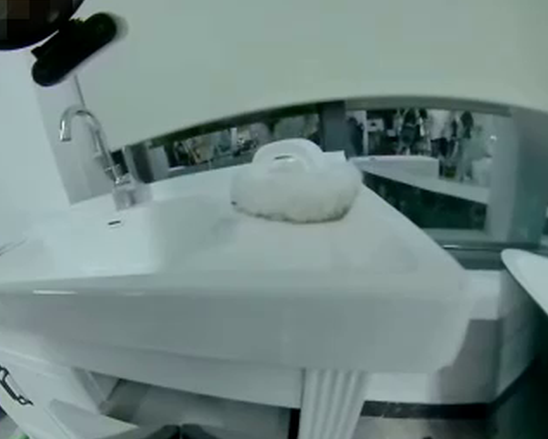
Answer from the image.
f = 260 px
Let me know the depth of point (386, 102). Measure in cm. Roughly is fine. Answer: About 74 cm.
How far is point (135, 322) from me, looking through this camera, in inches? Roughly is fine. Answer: 5 in from the camera.
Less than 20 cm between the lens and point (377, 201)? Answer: no
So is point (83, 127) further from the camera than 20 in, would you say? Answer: yes
